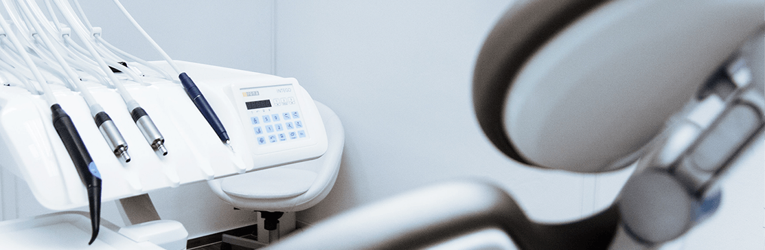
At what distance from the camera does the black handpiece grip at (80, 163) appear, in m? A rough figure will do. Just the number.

1.20

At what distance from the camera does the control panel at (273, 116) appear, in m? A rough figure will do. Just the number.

1.49

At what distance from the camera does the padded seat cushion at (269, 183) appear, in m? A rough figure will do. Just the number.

2.94

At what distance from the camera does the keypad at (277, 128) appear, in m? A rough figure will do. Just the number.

1.48

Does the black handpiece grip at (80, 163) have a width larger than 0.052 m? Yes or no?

No.

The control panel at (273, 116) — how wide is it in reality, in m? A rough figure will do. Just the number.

0.13

